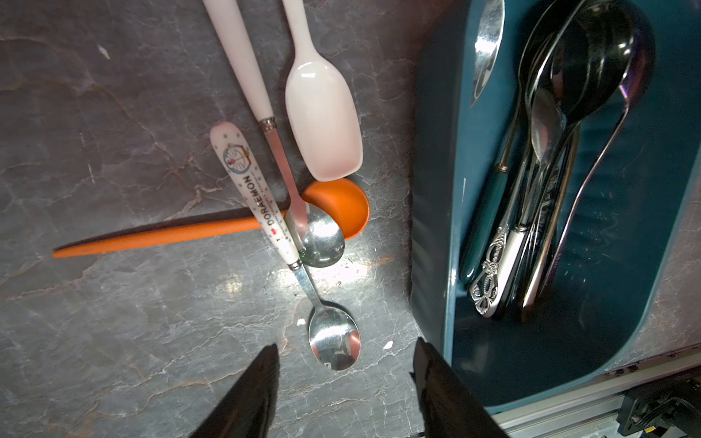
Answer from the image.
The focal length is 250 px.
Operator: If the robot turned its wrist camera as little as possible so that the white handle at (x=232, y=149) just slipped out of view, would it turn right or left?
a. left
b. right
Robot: b
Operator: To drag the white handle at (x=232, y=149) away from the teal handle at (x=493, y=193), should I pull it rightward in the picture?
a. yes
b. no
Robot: b
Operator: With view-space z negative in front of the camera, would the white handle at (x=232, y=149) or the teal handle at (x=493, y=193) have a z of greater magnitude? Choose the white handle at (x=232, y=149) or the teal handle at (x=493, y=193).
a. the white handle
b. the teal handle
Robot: b
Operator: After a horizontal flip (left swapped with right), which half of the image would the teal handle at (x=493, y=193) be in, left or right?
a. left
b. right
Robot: a
